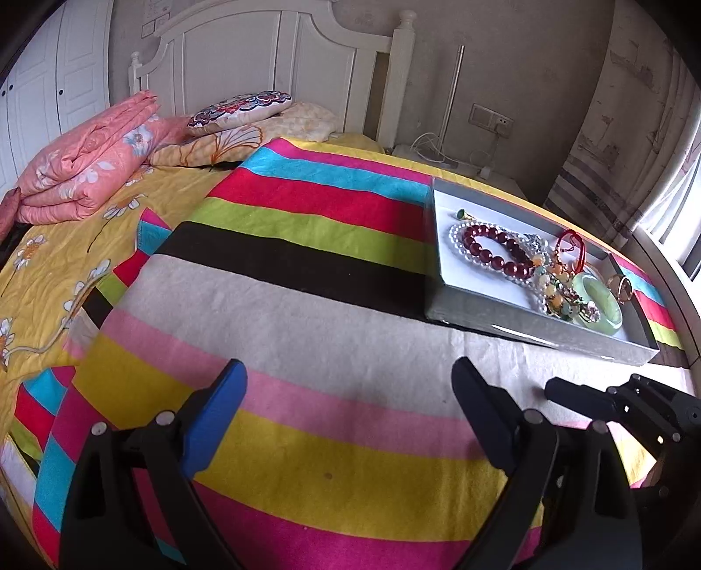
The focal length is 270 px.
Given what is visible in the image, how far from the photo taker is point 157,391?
0.113 metres

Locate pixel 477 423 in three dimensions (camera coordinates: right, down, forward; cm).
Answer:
(4.7, 5.0, 8.3)

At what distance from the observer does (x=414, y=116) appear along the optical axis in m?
0.863

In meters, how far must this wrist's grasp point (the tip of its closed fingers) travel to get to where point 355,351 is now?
0.020

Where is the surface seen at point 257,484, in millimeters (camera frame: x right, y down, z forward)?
(-42, 89, 94)

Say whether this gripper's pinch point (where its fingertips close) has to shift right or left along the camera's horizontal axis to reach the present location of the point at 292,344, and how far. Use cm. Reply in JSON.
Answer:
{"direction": "left", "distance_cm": 3.2}

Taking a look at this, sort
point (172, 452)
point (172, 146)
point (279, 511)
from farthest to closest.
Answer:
1. point (172, 146)
2. point (279, 511)
3. point (172, 452)

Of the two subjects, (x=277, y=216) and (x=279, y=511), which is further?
(x=277, y=216)

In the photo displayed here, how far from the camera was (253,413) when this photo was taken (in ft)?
0.387

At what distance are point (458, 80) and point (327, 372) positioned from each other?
107.4cm

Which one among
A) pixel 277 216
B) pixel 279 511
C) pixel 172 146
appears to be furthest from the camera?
pixel 172 146

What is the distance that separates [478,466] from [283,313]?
145mm

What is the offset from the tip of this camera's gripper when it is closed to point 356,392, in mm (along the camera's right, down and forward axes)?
(4, 19, 3)

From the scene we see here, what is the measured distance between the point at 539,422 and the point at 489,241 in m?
0.219

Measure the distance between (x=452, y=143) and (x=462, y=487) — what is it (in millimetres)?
1095

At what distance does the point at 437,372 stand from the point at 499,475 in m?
0.074

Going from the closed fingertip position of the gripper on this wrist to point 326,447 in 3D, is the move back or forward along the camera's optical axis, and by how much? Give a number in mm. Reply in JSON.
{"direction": "back", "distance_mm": 19}

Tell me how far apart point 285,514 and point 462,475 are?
88 mm

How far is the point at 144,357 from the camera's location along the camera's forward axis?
0.408 ft

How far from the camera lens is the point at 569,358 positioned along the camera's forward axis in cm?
15.9

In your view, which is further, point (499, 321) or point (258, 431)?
point (499, 321)

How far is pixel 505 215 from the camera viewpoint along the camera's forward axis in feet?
0.881

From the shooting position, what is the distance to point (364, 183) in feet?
0.977

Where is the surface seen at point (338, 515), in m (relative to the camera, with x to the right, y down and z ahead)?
(-0.005, 0.101, 0.089)

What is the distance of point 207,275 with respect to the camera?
175 mm

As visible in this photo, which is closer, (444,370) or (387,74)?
(444,370)

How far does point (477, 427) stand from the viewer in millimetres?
83
